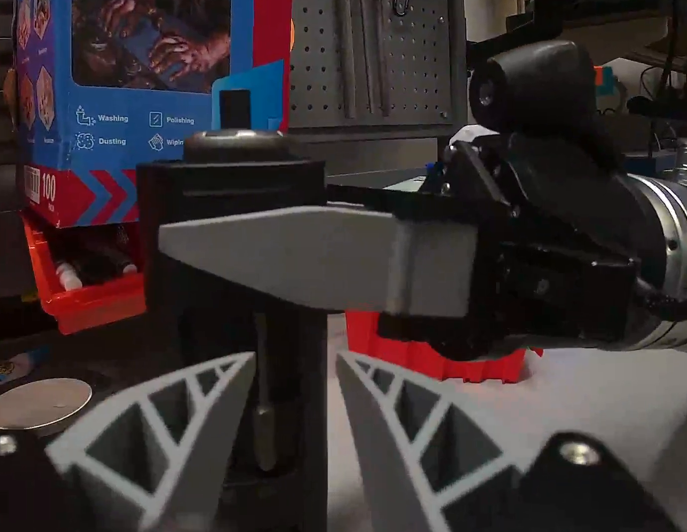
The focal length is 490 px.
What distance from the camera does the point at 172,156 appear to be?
31.8 cm

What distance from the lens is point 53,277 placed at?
0.315m

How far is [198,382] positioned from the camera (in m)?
0.104

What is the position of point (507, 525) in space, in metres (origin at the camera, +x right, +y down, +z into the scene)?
(0.023, 0.035, 0.066)

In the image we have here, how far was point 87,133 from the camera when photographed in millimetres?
277

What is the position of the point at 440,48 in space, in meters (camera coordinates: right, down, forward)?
(0.164, -0.350, 0.762)

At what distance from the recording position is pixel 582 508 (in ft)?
0.222

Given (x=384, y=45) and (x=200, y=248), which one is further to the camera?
(x=384, y=45)

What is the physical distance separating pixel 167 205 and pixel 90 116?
0.203 metres

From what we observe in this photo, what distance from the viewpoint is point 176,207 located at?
0.403 ft

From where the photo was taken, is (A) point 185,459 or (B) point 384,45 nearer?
(A) point 185,459

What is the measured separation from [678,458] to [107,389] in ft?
1.312

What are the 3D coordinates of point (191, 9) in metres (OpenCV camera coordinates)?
(-0.100, -0.174, 0.301)

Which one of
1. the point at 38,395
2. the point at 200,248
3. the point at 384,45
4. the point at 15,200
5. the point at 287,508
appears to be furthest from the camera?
the point at 384,45

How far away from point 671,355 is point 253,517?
445 millimetres

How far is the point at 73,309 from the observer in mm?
315

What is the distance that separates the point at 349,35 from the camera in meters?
0.627

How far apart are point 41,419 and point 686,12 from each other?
1174 millimetres

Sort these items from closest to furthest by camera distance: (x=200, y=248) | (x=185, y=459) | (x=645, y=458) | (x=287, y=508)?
(x=185, y=459)
(x=200, y=248)
(x=287, y=508)
(x=645, y=458)

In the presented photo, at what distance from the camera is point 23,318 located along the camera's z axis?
503mm

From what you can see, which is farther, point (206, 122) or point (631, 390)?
point (631, 390)

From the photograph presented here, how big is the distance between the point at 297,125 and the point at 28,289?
0.374 m

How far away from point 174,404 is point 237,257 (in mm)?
39
